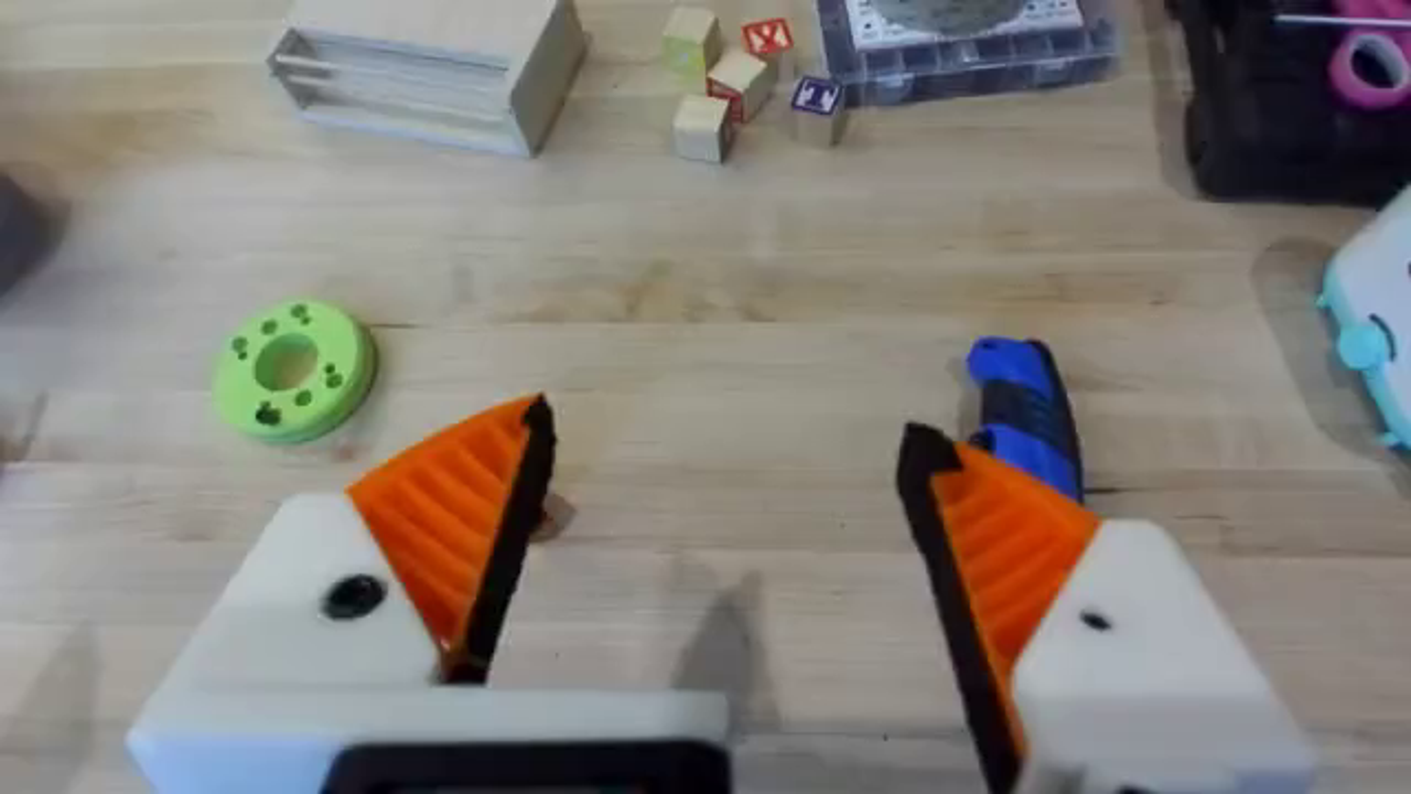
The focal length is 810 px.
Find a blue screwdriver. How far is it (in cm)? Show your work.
Pixel: (1019, 409)
Opposite edges: (977, 420), (1071, 417)
Apparent size = sqrt((1071 - 977)**2 + (420 - 417)**2) = 94 px
Actual size ~ 4.5 cm
Depth = focal length * actual size / apparent size = 810 * 4.5 / 94 = 38.8 cm
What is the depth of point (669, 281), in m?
0.496
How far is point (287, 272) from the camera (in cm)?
52.1
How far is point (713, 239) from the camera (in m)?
0.507
